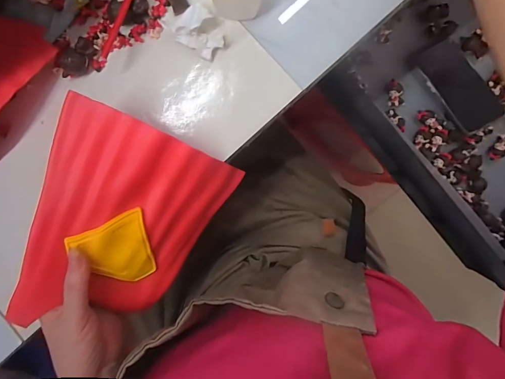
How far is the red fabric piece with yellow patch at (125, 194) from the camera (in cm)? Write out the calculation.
Opposite edges: (118, 109), (19, 327)
Actual size ≈ 22.5 cm
Size in the image = √((118 − 19)² + (327 − 109)²) = 239 px
Focal length ≈ 320 px
Distance from the camera = focal length × actual size ÷ size in the image = 320 × 22.5 ÷ 239 = 30.1 cm
